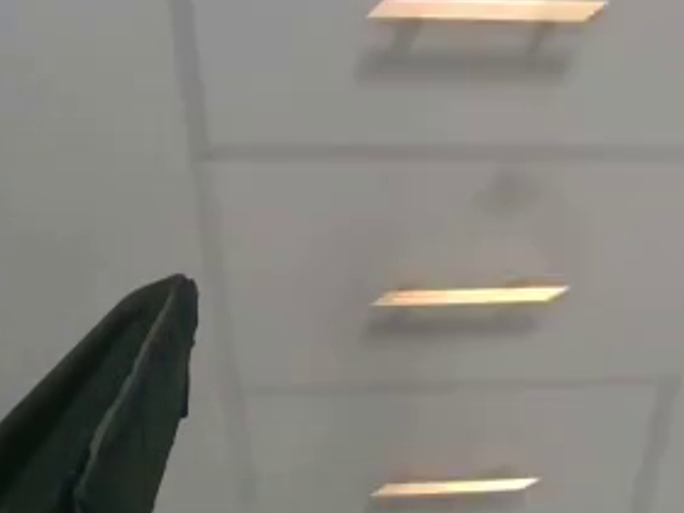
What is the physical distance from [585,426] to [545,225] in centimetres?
25.0

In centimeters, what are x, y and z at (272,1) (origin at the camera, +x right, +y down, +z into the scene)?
(-4.6, -17.7, 58.3)

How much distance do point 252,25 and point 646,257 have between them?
0.39 m

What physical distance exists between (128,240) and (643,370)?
0.50 m

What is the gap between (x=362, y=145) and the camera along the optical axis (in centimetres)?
63.8

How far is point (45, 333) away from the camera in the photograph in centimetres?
73.1

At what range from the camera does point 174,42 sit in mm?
597

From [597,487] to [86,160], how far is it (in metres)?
0.62

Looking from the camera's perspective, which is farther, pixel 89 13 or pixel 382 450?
pixel 382 450

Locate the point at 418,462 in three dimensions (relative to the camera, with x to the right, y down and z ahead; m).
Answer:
(0.081, 0.216, 0.821)

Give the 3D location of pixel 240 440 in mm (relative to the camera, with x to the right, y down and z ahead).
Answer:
(-98, 184, 803)

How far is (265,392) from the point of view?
768 millimetres

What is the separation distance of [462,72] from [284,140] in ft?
0.48

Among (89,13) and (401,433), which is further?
(401,433)

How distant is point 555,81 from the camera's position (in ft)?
2.01

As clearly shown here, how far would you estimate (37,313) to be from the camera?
721 millimetres

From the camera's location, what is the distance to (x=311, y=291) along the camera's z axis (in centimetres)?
71.0

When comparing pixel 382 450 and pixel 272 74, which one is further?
pixel 382 450

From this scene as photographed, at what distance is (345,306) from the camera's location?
71.8 centimetres

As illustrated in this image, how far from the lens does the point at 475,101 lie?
62.0cm

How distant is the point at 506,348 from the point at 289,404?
0.22m
